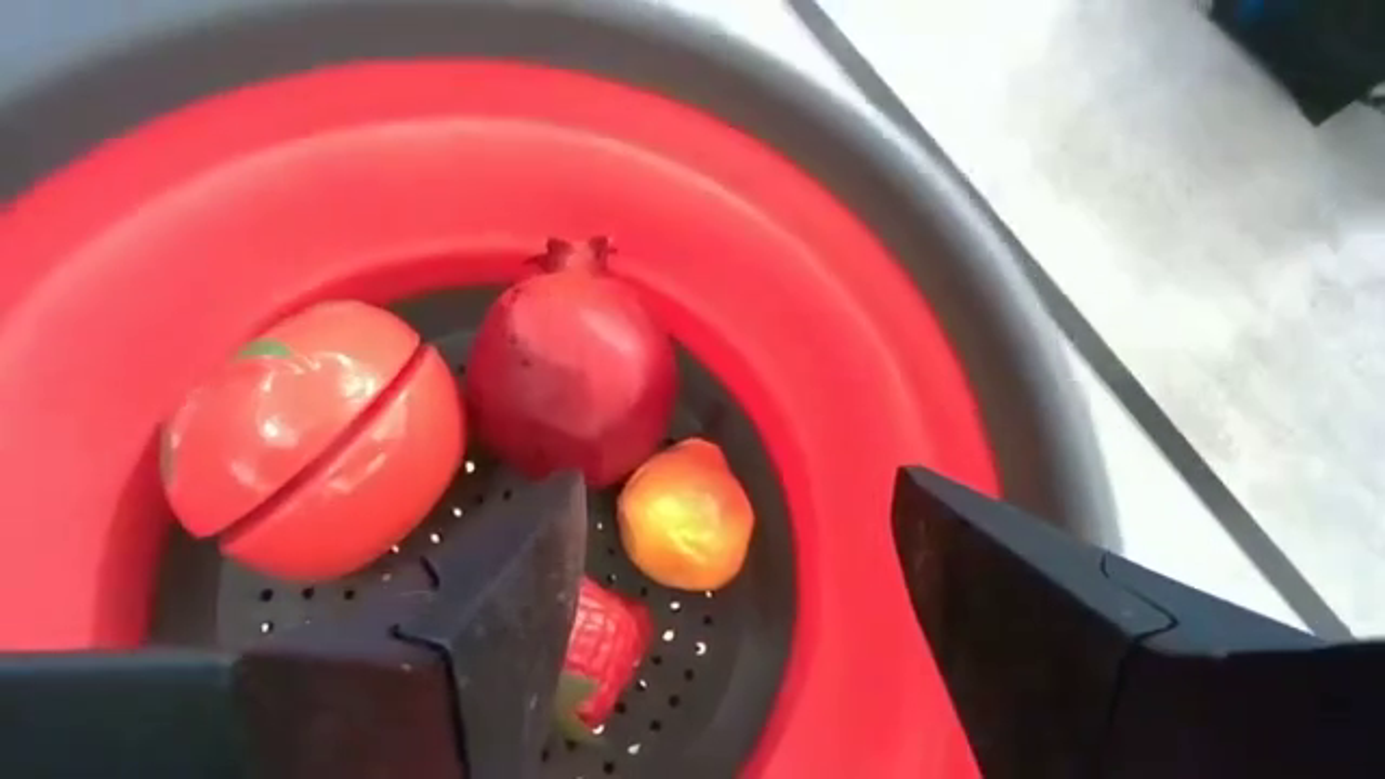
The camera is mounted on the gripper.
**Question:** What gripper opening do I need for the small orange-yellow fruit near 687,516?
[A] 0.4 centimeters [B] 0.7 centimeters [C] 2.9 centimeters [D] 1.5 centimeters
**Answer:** C

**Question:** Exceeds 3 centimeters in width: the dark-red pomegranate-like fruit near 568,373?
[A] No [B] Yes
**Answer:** B

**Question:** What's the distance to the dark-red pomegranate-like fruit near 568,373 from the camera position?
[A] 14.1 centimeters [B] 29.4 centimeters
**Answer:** A

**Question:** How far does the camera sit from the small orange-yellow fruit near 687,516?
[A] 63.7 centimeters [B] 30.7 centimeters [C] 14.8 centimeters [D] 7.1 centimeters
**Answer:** C

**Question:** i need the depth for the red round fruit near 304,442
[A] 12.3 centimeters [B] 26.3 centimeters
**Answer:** A

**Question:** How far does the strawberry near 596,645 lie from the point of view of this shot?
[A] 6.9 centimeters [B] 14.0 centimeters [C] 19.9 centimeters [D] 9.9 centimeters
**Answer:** B

